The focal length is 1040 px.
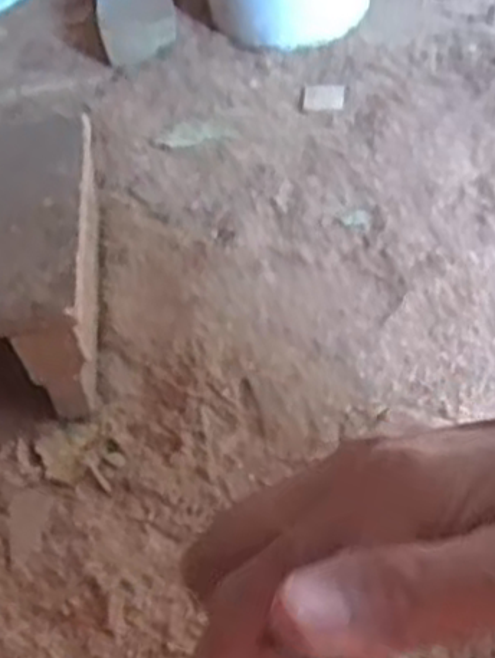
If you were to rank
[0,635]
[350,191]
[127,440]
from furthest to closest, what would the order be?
[350,191] > [127,440] > [0,635]

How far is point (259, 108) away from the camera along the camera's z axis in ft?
3.325

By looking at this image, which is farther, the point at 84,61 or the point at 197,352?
the point at 84,61

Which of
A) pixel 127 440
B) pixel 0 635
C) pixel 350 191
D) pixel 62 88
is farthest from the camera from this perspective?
pixel 62 88

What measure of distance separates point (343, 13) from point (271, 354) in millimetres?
398

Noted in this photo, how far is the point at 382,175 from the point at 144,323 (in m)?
0.258

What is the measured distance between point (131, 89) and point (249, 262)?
0.812 feet

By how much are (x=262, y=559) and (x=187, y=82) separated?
0.839 metres

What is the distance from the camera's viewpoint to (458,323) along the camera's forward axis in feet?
2.789

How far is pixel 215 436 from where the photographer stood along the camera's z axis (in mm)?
803

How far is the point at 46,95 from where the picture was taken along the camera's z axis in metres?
1.042

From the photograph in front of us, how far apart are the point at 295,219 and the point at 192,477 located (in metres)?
0.272

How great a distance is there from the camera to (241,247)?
0.914m

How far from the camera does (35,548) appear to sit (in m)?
0.757

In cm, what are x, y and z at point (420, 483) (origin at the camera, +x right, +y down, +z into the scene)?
(4.2, 3.8, 25.3)

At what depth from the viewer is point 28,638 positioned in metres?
0.712

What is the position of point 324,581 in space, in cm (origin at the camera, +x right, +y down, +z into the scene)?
(1.7, 5.6, 23.2)

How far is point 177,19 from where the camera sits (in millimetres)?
1045

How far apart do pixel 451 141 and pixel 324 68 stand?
15.8 centimetres

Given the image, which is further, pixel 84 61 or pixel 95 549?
pixel 84 61

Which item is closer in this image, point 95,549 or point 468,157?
point 95,549

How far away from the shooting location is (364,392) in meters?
0.810

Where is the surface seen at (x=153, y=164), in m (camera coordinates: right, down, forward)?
(-0.088, -0.154, 0.978)
